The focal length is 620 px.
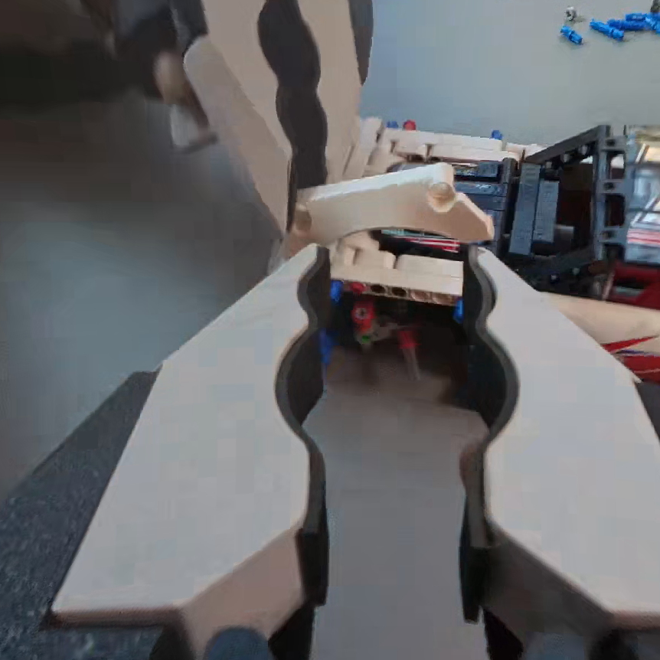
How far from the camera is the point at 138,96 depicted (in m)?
0.375

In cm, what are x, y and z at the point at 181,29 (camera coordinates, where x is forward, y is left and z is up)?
(19.5, 4.4, 9.4)

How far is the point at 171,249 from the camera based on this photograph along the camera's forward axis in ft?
0.997

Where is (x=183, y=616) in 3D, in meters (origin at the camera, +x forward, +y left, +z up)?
(0.066, 0.014, -0.029)

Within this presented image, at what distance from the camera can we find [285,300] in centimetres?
11.3

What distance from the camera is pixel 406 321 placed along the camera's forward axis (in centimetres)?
24.3

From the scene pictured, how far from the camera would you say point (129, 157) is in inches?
13.57

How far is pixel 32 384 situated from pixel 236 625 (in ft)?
0.742

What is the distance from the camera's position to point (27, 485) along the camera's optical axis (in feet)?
0.266

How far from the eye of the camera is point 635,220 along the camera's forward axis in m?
0.199

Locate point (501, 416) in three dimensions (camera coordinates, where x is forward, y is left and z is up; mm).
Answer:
(97, -28, -14)

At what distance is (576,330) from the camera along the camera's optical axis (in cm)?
10.0

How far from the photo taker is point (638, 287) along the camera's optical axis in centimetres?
21.4
